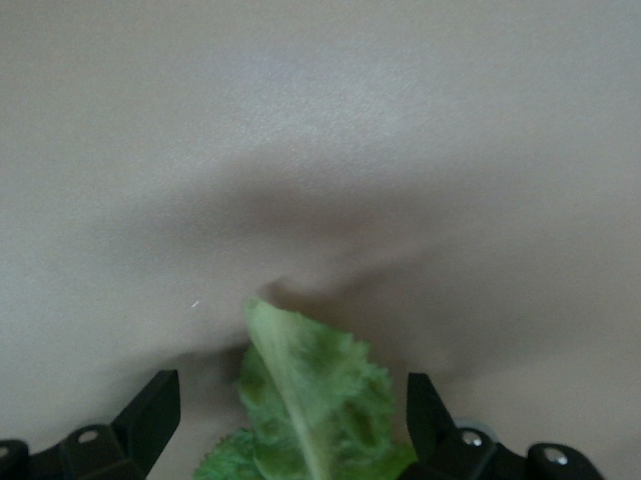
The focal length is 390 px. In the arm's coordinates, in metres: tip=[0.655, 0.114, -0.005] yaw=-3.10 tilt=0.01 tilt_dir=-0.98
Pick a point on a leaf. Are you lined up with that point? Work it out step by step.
Leaf: at (310, 401)
Spot straight below the gripper: (297, 382)
Offset right in the picture ~ 0.006 m
Offset up in the picture ~ 0.001 m
Picture right, in the arm's axes = (cos(yaw), sin(yaw)) = (cos(-3.10), sin(-3.10)) = (-0.999, -0.042)
Picture up, in the arm's axes = (-sin(yaw), cos(yaw)) = (0.042, -0.999)
Move = offset right * picture right + offset up * picture up = 0.006 * (-0.999, -0.042) + 0.001 * (0.042, -0.999) = (-0.006, -0.001) m
Target = tip + move = (0.655, 0.114) + (-0.006, -0.001) = (0.649, 0.113) m
Length of the move = sqrt((-0.006)**2 + (-0.001)**2) = 0.006 m
Lined up (within 0.02 m)? 0.006 < 0.02, so yes
